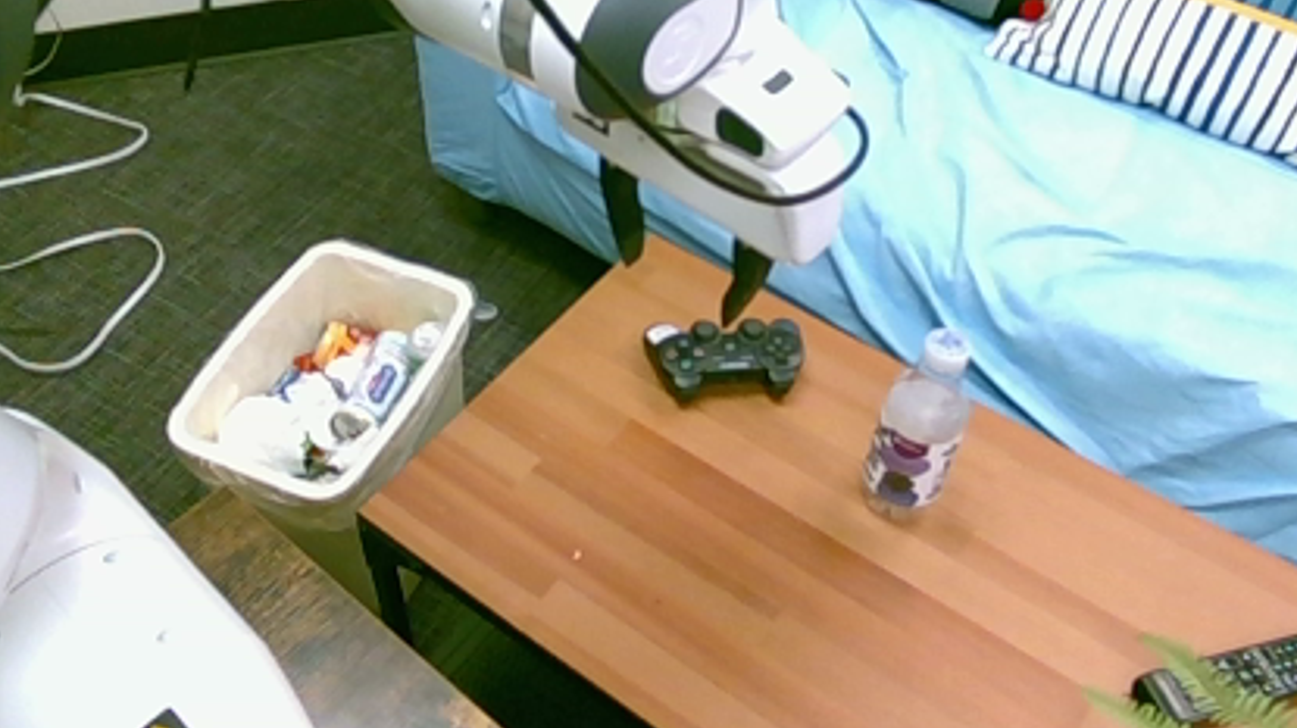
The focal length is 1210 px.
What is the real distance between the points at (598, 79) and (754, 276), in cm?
25.7
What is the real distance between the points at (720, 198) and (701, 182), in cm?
1.5
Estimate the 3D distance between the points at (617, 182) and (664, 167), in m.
0.064
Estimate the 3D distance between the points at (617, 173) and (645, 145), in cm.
5.4
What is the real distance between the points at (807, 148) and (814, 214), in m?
0.041
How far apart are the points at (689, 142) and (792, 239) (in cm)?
8.5
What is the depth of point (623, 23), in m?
0.532
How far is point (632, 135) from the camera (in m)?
0.741
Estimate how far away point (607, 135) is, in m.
0.760
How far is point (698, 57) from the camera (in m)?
0.572
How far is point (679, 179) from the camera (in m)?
0.731
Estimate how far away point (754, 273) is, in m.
0.760
